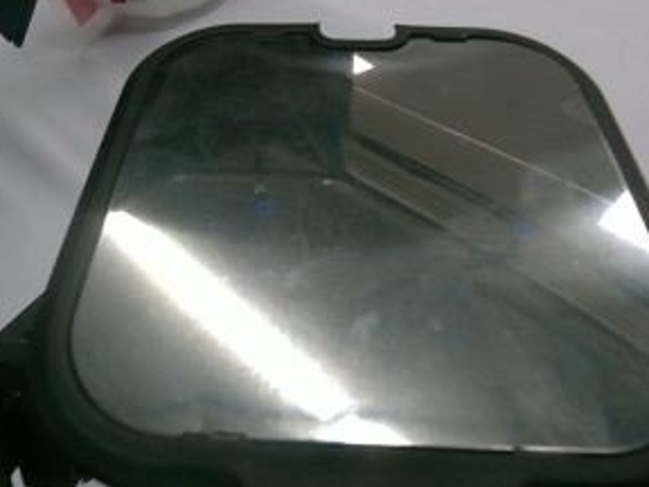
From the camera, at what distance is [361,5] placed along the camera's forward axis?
254mm

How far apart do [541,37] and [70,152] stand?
221 millimetres

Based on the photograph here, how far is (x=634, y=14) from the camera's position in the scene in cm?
23.4

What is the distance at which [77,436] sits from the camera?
60mm

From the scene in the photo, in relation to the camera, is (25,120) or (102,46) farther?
(102,46)

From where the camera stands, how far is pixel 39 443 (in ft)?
0.220

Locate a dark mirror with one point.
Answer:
[386,244]

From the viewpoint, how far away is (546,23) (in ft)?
0.772

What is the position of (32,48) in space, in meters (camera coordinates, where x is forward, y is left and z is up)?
(0.256, 0.158, 0.106)

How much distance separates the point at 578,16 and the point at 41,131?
0.258m

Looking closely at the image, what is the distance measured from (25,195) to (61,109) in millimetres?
51

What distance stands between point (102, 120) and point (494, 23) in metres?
0.191

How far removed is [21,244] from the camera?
188 mm

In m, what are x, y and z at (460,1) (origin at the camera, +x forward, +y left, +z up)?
(0.249, -0.068, 0.122)

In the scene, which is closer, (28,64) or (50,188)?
(50,188)

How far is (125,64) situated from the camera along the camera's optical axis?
24.2 centimetres

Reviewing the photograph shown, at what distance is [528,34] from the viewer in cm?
23.2

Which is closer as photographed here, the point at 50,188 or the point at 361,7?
the point at 50,188
